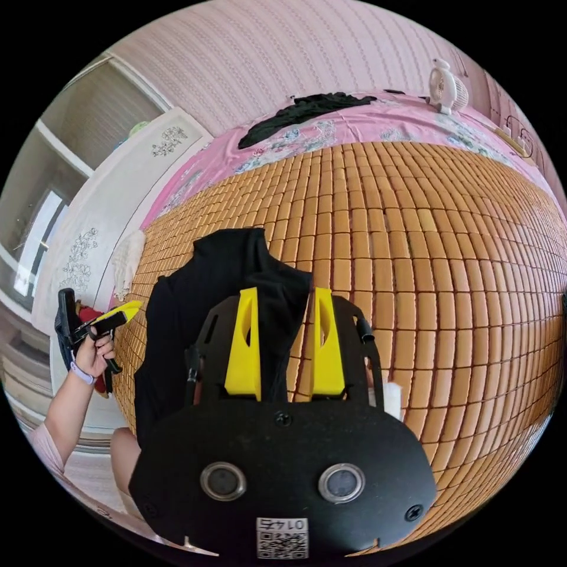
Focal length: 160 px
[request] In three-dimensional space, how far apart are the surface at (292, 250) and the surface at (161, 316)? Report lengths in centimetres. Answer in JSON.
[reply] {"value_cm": 29.6}
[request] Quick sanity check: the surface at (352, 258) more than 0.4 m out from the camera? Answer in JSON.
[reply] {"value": false}
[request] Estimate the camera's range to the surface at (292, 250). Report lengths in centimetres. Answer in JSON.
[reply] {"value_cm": 24.7}
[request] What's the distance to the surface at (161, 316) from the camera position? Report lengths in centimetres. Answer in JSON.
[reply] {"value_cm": 28.9}
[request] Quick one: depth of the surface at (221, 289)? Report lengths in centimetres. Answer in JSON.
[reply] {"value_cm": 26.0}
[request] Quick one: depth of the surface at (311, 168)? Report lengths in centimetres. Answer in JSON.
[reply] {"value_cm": 30.4}
